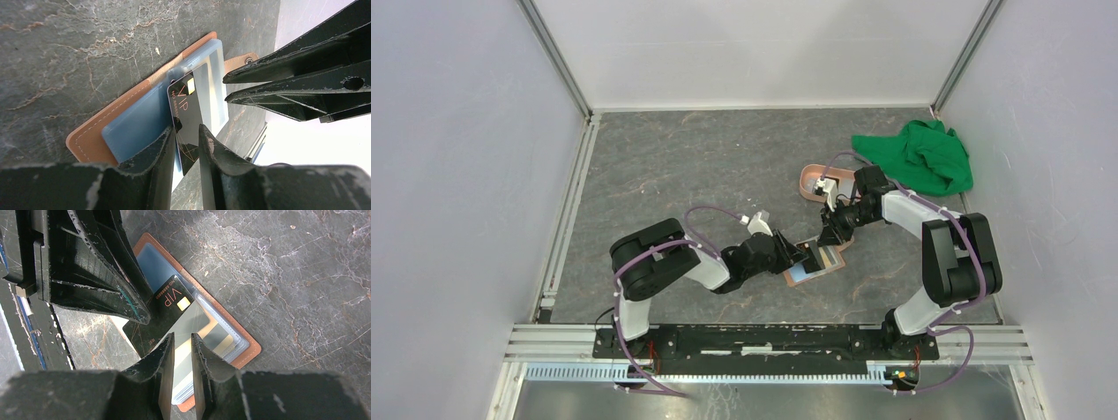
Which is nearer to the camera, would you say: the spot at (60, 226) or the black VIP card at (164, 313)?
The spot at (60, 226)

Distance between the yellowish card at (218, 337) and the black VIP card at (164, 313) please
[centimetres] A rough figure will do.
5 centimeters

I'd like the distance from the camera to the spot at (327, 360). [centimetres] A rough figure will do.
14 centimeters

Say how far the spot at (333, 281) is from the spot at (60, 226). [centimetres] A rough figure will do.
19 centimeters

